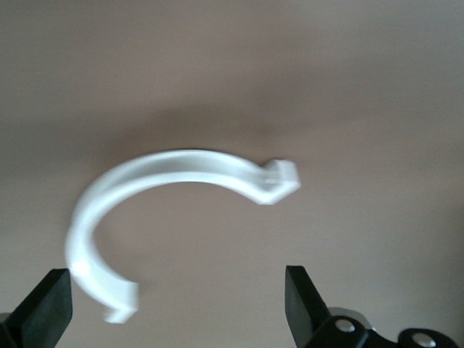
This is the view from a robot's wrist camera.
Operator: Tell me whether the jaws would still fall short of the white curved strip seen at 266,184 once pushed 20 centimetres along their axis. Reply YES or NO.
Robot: NO.
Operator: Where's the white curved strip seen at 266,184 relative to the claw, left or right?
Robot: Right.
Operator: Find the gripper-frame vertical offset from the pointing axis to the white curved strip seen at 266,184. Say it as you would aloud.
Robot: Two centimetres up.
